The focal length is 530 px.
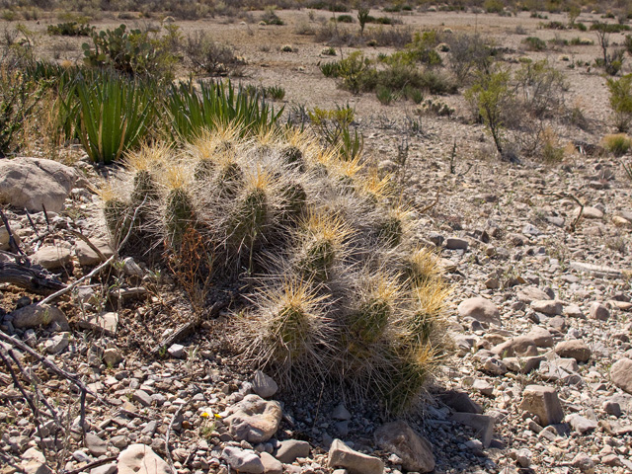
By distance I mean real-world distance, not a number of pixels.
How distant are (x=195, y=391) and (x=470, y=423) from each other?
157 centimetres

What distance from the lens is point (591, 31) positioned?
31828mm

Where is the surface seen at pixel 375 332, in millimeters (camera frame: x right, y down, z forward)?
(315, 502, 2816)

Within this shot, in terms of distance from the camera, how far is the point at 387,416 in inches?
114

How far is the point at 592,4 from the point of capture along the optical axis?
45906 millimetres

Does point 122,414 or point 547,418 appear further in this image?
point 547,418

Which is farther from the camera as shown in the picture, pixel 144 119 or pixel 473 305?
pixel 144 119

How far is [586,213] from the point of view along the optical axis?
6312 millimetres

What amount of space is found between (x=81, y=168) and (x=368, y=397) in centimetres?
347

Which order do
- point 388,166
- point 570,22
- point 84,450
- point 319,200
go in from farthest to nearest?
point 570,22 > point 388,166 > point 319,200 > point 84,450

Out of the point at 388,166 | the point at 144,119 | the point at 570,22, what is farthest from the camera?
the point at 570,22

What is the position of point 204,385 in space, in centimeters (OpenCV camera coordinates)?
(-55, 73, 263)

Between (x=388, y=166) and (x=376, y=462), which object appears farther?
(x=388, y=166)

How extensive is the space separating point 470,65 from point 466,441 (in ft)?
45.1

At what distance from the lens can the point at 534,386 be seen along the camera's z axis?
3.30 meters

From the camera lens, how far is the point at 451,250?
208 inches

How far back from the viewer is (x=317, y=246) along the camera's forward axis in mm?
2877

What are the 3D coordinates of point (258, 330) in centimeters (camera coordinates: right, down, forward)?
(-30, 48, 275)

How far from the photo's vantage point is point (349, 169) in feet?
12.4

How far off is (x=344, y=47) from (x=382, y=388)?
19.8 meters

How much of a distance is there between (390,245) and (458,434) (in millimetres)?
1214

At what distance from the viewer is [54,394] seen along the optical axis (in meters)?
2.29

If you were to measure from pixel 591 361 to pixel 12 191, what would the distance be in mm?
4258
